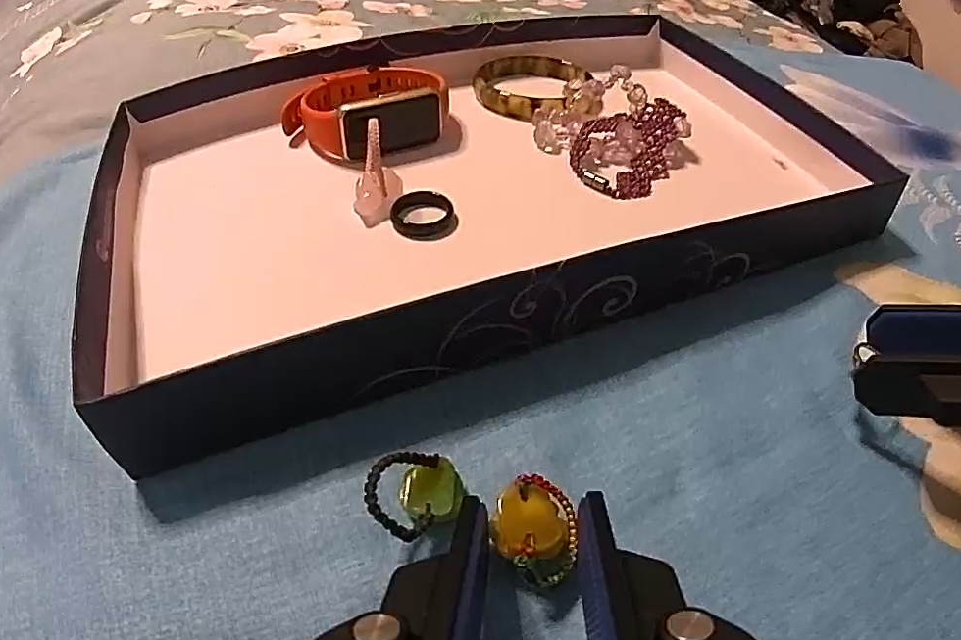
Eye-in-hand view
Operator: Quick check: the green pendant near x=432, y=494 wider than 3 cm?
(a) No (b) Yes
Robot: (a) No
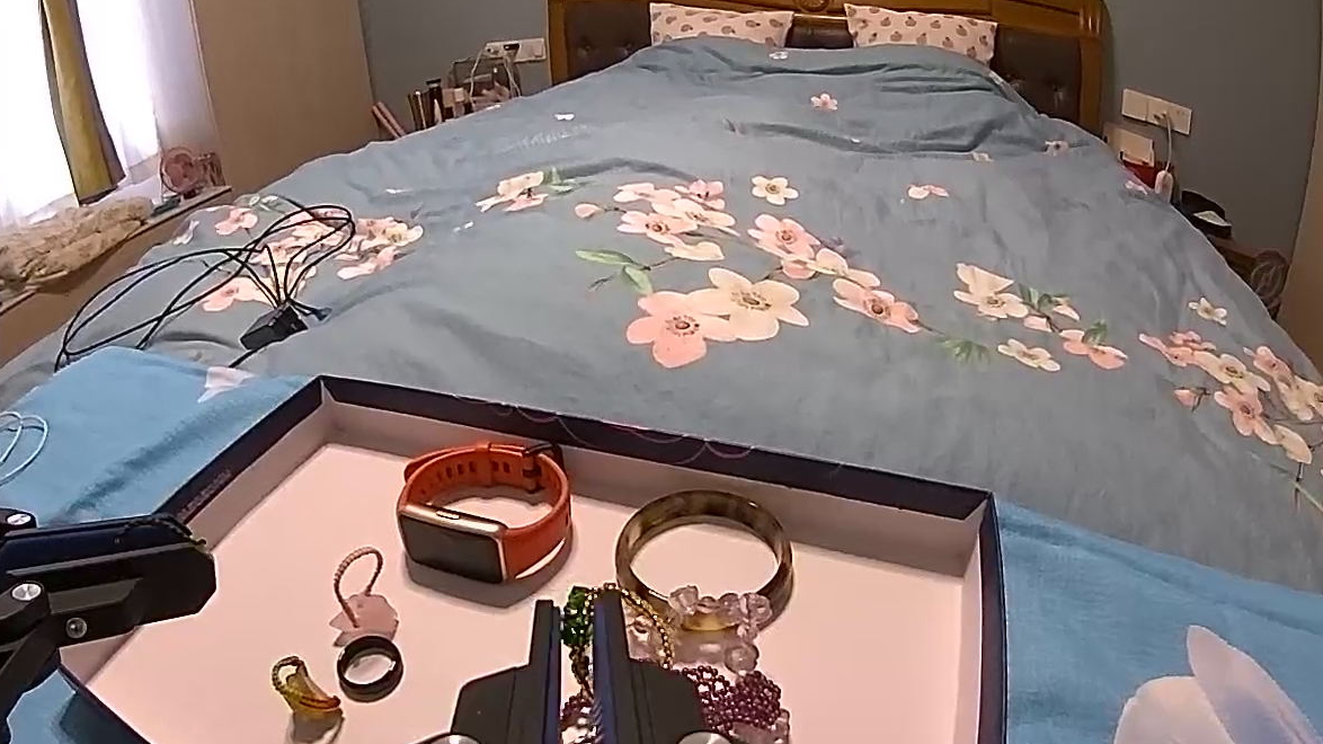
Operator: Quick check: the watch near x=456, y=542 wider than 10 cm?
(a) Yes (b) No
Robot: (b) No
